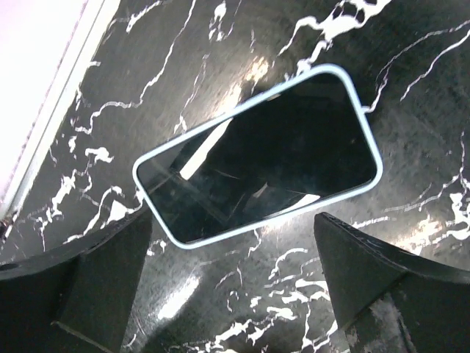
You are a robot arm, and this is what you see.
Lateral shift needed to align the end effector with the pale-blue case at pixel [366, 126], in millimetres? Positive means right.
72
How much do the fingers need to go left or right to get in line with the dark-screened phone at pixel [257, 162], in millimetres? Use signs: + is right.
15
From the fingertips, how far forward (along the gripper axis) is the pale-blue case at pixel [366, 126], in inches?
1.5
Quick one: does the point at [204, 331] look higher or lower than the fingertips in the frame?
lower
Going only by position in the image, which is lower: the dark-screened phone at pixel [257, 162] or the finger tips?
the finger tips
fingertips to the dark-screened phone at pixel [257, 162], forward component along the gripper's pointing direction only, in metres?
0.039
